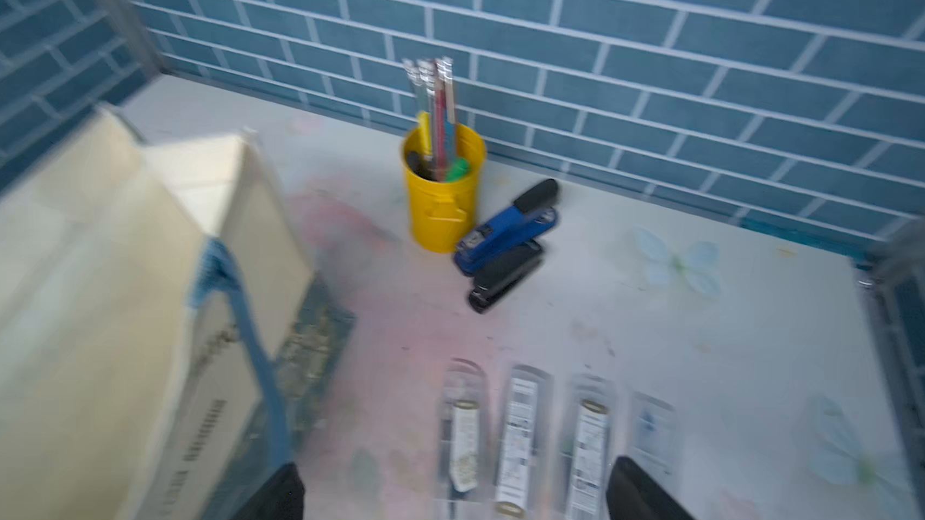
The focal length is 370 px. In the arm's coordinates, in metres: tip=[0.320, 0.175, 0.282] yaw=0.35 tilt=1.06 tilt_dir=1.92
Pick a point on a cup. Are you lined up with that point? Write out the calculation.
Cup: at (442, 193)
Spot straight below the gripper: (445, 514)
Offset right in the picture ≈ -0.006 m
Offset up in the picture ≈ 0.269 m
Picture right, in the arm's axes = (cos(yaw), sin(yaw)) = (cos(0.35), sin(0.35)) = (0.939, 0.343)
Picture up, in the arm's axes = (-sin(yaw), cos(yaw)) = (-0.343, 0.939)
Move = offset right × picture right + offset up × picture up = -0.006 × (0.939, 0.343) + 0.269 × (-0.343, 0.939) = (-0.098, 0.251) m
Goal = tip + move = (0.320, 0.175) + (-0.098, 0.251) = (0.222, 0.426) m
Distance to move = √((-0.098)² + 0.251²) = 0.269 m
Lined up (within 0.02 m)? 0.269 ≥ 0.02, so no
